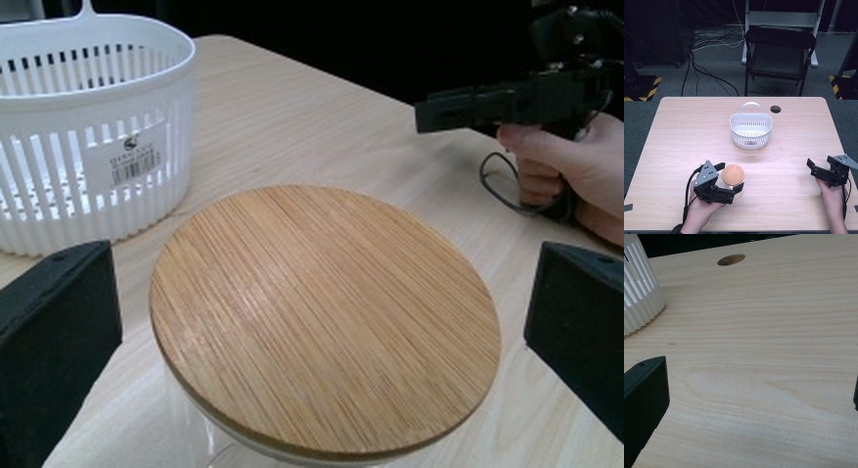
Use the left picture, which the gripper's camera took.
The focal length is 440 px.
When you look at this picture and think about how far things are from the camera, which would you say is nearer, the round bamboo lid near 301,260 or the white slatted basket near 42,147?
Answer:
the round bamboo lid
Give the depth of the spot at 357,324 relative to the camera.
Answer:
8.0 centimetres
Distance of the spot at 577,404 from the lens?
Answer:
22.6 centimetres
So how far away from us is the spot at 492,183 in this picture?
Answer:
39.9 centimetres
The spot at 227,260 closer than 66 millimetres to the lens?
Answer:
no
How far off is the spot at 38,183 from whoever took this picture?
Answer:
20.8 centimetres
